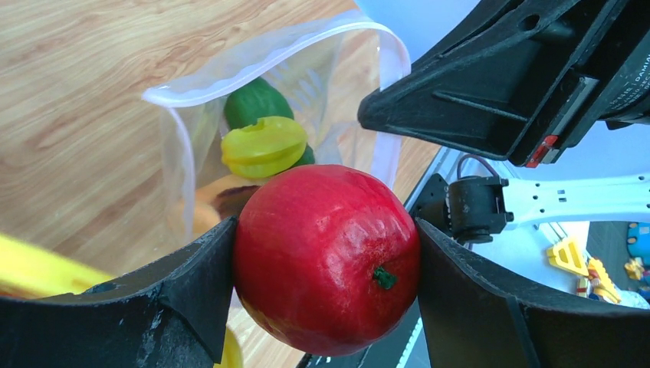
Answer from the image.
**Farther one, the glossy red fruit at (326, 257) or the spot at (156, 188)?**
the spot at (156, 188)

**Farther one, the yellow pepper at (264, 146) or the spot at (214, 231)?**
the yellow pepper at (264, 146)

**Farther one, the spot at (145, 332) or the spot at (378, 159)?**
the spot at (378, 159)

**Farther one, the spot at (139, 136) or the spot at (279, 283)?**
the spot at (139, 136)

